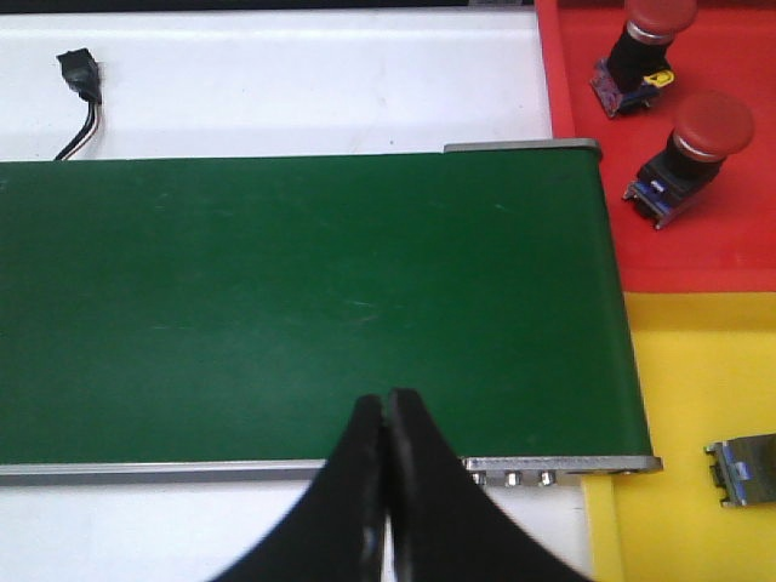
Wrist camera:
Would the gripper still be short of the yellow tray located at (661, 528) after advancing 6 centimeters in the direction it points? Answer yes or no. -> Yes
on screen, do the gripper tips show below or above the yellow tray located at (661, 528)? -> Above
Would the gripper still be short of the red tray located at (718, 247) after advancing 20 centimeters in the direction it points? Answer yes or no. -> Yes
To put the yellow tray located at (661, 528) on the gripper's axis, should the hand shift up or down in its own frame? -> Down
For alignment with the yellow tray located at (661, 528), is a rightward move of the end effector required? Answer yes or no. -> Yes
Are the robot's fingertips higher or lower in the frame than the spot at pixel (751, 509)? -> Higher
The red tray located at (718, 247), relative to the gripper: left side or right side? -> Right
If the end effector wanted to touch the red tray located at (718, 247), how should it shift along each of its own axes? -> 19.1 centimeters right, then 3.7 centimeters down, then 24.1 centimeters forward
